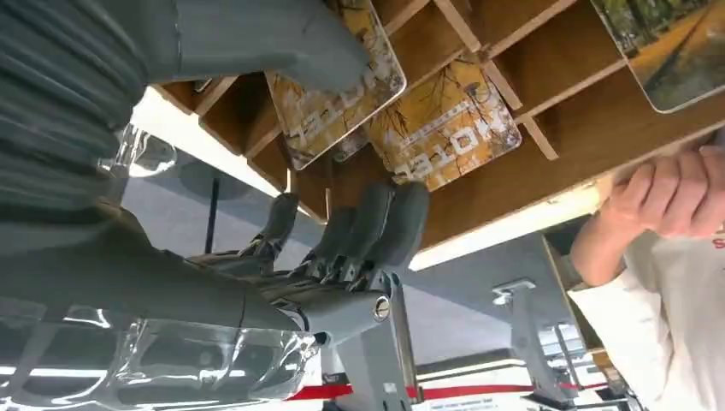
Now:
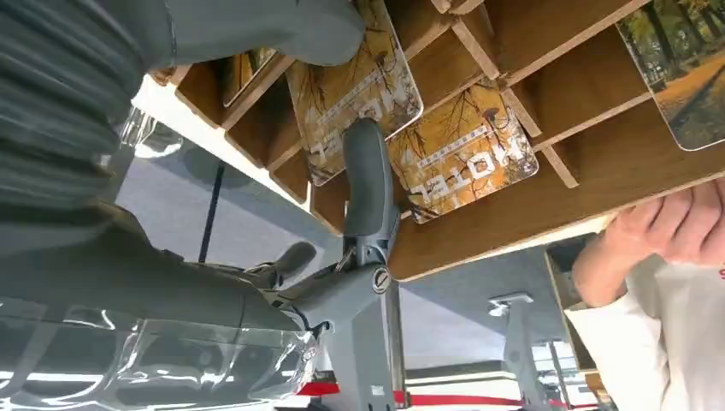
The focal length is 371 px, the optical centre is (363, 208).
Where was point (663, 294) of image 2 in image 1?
[660, 268]
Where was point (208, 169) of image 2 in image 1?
[204, 185]
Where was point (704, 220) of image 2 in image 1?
[692, 194]
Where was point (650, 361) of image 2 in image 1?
[652, 335]
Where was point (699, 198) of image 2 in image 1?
[686, 172]
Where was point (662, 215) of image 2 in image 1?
[653, 191]
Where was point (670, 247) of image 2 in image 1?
[663, 221]
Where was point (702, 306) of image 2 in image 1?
[698, 276]
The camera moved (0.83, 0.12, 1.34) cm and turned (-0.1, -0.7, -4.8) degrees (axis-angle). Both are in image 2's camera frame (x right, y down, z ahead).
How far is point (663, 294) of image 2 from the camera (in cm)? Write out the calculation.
In image 1: (660, 268)
Lens distortion: small
With the camera's turn undone = (660, 268) rotated by (0.1, 0.7, 4.8) degrees = (661, 293)
Disparity in x = 661 − 663 = -2 px, too small to triangulate
Depth by eye ≈ 67.4 cm
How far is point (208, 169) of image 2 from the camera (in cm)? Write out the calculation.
In image 1: (204, 185)
Lens distortion: small
With the camera's turn undone = (204, 185) rotated by (0.1, 0.7, 4.8) degrees = (212, 171)
Disparity in x = 212 − 208 = 4 px, too small to triangulate
Depth by eye ≈ 152.8 cm
